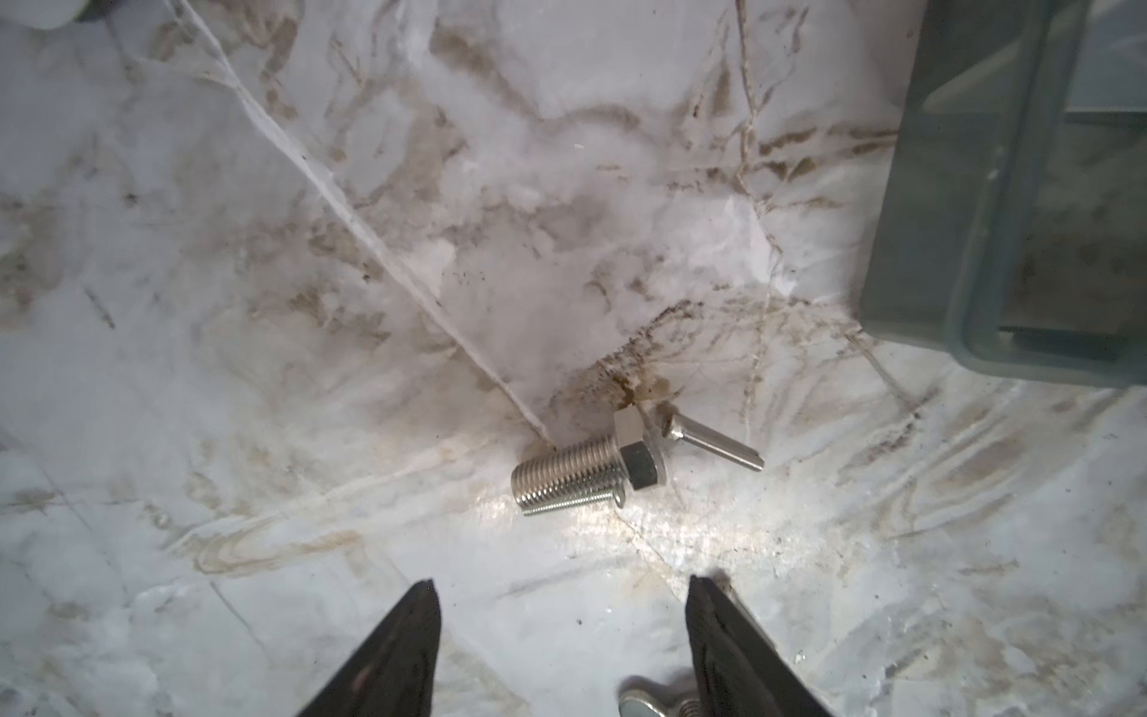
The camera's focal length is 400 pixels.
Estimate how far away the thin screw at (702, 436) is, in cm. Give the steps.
Physical span ~ 3.7 cm
Edges: (662, 421), (763, 459)
Span in pixels = sqrt((763 - 662)**2 + (459 - 421)**2) = 108 px
Depth = focal length * physical span / span in pixels = 400 * 3.7 / 108 = 13.7 cm
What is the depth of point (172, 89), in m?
0.137
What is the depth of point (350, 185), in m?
0.137
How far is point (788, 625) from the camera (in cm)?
15.0
